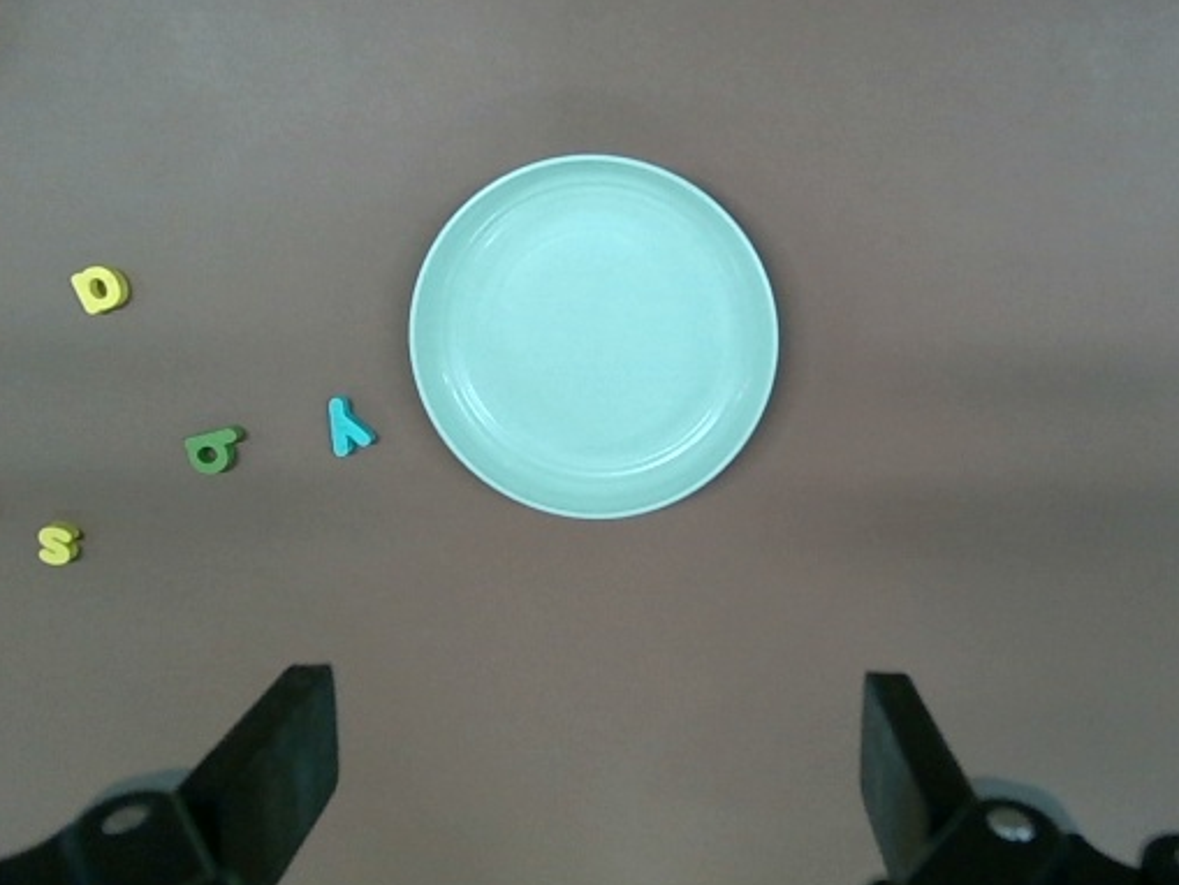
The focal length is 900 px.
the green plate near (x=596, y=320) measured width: 7.8 in
